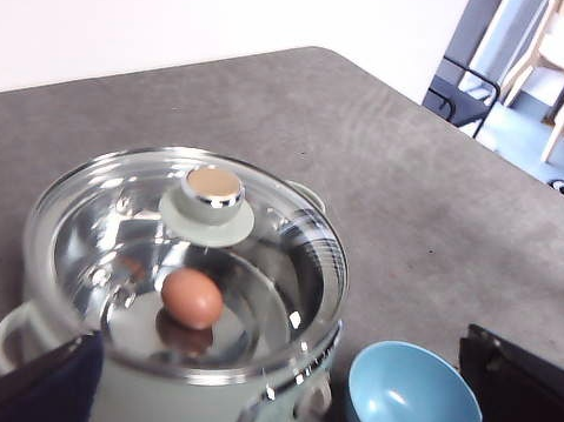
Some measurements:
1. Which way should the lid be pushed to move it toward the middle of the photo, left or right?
right
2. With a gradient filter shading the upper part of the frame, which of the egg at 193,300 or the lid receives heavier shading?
the lid
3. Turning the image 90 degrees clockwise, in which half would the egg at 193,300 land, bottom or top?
top
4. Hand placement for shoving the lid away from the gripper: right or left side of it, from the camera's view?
right
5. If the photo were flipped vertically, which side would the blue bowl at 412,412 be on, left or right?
right
